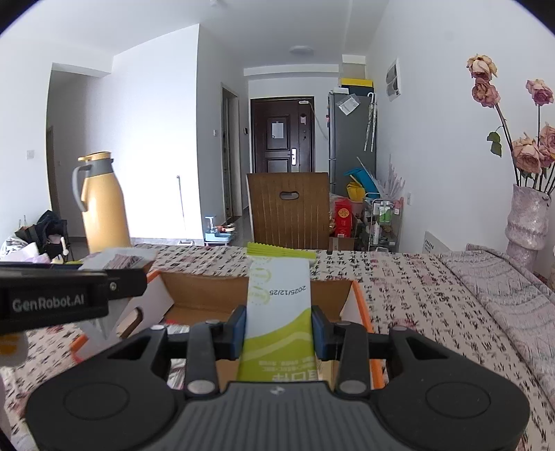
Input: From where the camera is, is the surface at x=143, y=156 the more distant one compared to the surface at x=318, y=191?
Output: Yes
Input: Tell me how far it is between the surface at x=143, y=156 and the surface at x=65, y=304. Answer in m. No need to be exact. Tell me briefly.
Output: About 3.2 m.
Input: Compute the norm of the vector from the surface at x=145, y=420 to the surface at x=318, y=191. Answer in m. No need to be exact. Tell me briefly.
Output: About 1.2 m.
